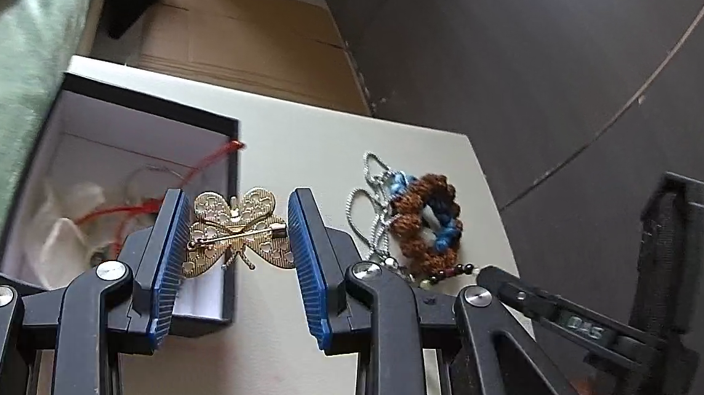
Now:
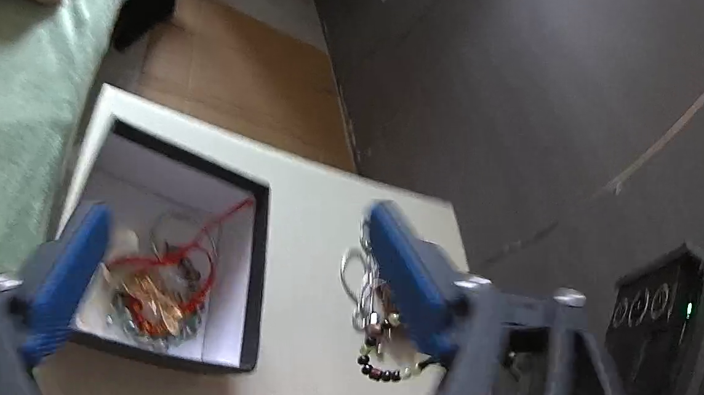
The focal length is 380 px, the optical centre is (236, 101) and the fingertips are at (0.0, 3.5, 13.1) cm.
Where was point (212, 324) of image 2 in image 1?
[201, 281]
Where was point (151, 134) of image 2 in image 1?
[105, 85]
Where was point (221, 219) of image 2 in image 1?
[201, 168]
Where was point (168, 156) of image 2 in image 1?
[128, 106]
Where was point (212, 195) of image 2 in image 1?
[188, 145]
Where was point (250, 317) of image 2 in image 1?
[229, 269]
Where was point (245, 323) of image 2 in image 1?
[225, 276]
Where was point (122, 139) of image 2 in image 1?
[78, 95]
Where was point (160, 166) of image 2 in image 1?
[128, 121]
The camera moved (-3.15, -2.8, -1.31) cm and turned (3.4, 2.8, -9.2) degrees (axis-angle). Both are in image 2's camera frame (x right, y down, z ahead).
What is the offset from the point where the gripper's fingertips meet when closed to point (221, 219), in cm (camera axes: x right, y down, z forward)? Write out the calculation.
Match in image 1: (201, 168)
Lens distortion: small
Without the rotation = (201, 168) rotated by (-3.4, -2.8, 9.2) degrees = (169, 184)
Parallax in x = 169 − 221 = -52 px
Pixels from centre = 169 − 236 = -67 px
Depth = (focal length × move right − pixels from centre × move ahead) / parallax = (380 × (-3.15) − (-67) × (-1.31)) / (-52) = (-1197 − 87.77) / (-52) = -1284.77 / (-52) = 24.7 cm
Right of the camera ≈ -1.0 cm
Down from the camera ≈ 8.0 cm
From the fingertips = (right, down, depth) − fingertips = (-1.0, 8.0, 24.7) − (0.0, 3.5, 13.1) = (-1.0, 4.5, 11.6) cm
Between the fingers? no
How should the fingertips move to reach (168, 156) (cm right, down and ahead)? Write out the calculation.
Match in image 1: (128, 106)
Lens distortion: small
Without the rotation = (128, 106) rotated by (-3.4, -2.8, 9.2) degrees = (106, 110)
Parallax in x = 106 − 168 = -62 px
Pixels from centre = 106 − 236 = -130 px
Depth = (focal length × move right − pixels from centre × move ahead) / parallax = (380 × (-3.15) − (-130) × (-1.31)) / (-62) = (-1197 − 170.3) / (-62) = -1367.3 / (-62) = 22.1 cm
Right of the camera = (x − centre x) × depth / focal length = (168 − 236) × 22.1 / 380 = -4.0 cm
Down from the camera = (y − centre y) × depth / focal length = (156 − 101) × 22.1 / 380 = 3.2 cm
From the fingertips = (right, down, depth) − fingertips = (-4.0, 3.2, 22.1) − (0.0, 3.5, 13.1) = (-4.0, -0.3, 9.0) cm
Between the fingers? no
